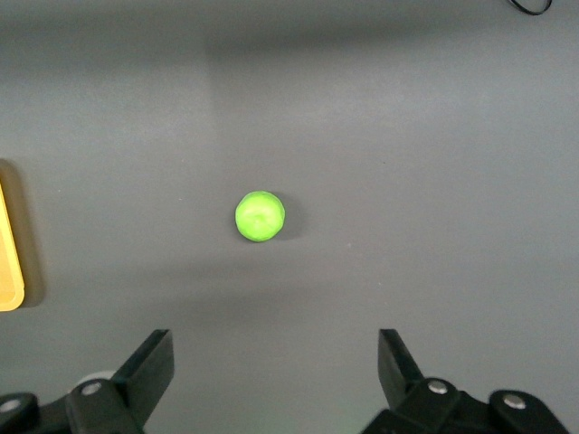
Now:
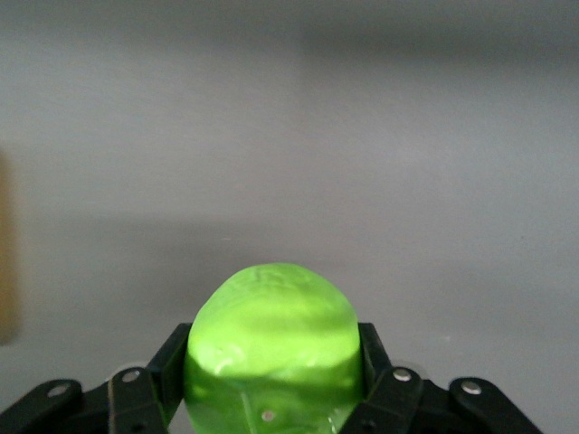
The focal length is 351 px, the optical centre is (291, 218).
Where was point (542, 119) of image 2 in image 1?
[378, 78]
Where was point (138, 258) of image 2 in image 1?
[122, 222]
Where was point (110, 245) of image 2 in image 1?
[101, 216]
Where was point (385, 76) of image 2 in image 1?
[266, 67]
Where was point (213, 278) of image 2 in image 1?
[176, 227]
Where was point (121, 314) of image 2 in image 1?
[117, 265]
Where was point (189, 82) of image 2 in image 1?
[136, 93]
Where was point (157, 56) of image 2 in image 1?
[111, 79]
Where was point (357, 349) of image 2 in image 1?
moved
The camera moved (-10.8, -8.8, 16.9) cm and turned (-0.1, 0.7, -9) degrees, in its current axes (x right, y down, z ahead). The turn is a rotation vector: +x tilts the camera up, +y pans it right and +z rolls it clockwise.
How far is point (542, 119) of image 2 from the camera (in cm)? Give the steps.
In image 1: (378, 78)
Lens distortion: small
Without the rotation = (378, 78) rotated by (0.1, -0.7, 9) degrees = (394, 93)
Parallax in x = 394 - 542 = -148 px
Pixels from centre = 394 - 291 = 103 px
Depth = (focal length * move right - pixels from centre * move ahead) / parallax = (351 * (-10.8) - 103 * 16.9) / (-148) = (-3790.8 - 1740.7) / (-148) = -5531.5 / (-148) = 37.4 cm
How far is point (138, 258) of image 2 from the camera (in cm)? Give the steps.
In image 1: (122, 222)
Lens distortion: small
Without the rotation = (122, 222) rotated by (0.1, -0.7, 9) degrees = (118, 194)
Parallax in y = 194 - 258 = -64 px
Pixels from centre = 194 - 218 = -24 px
Depth = (focal length * move down - pixels from centre * move ahead) / parallax = (351 * (-8.8) - (-24) * 16.9) / (-64) = (-3088.8 - (-405.6)) / (-64) = -2683.2 / (-64) = 41.9 cm
